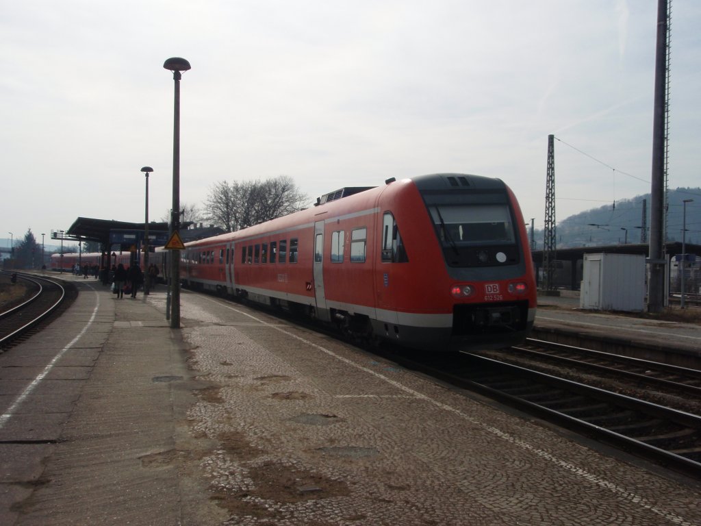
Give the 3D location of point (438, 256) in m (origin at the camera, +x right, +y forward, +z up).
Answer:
(1.29, 9.10, 0.10)

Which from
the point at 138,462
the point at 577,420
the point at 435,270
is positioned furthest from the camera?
the point at 435,270

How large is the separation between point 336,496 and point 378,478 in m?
0.49

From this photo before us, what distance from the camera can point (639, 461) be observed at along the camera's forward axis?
5453 mm

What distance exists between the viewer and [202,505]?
424cm

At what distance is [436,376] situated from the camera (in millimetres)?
9305

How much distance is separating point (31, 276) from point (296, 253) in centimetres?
6407

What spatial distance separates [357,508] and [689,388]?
6294mm

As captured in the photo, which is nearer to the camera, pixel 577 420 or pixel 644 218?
pixel 577 420

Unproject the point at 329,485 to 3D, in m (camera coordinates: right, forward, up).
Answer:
(-0.16, 4.65, -1.66)

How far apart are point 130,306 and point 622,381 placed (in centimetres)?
1830

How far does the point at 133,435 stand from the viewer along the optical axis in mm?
5926

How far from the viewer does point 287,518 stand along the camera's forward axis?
4.04 m

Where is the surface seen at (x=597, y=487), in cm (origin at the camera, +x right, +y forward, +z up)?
(187, 471, -170)

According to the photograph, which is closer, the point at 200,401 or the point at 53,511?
the point at 53,511

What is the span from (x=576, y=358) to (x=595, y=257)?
13.3m

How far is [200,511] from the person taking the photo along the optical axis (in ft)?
13.5

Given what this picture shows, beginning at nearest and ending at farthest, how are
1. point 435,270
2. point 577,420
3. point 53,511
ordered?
point 53,511 → point 577,420 → point 435,270

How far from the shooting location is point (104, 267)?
47156mm

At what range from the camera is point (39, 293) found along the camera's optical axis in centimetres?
3416

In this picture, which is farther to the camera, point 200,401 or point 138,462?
point 200,401

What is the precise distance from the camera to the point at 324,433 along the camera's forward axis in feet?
19.7

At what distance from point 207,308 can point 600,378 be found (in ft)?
50.2
